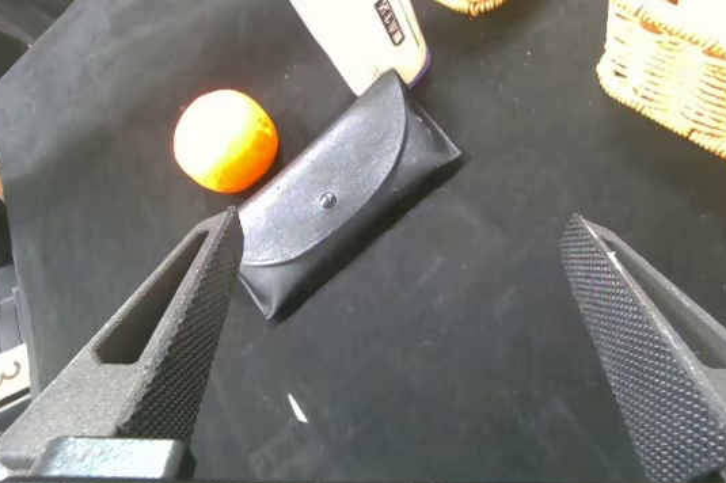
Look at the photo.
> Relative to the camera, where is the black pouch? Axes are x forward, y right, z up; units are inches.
10.5, 0.2, 2.2
